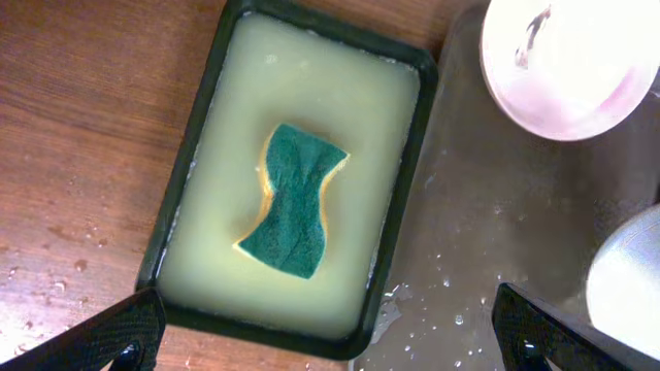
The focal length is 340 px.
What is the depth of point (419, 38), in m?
0.339
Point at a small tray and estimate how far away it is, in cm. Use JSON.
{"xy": [397, 217], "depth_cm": 32.4}
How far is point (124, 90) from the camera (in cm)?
29.0
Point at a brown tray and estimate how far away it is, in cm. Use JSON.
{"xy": [474, 278], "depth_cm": 33.4}
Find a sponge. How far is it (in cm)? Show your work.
Position in the image: (294, 201)
Endpoints: (275, 268), (314, 136)
Apparent size = sqrt((314 - 275)^2 + (268 - 136)^2) = 138 px
Actual size ≈ 12.1 cm
Distance = focal length * actual size / apparent size = 340 * 12.1 / 138 = 29.8 cm
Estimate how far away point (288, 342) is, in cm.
30.0
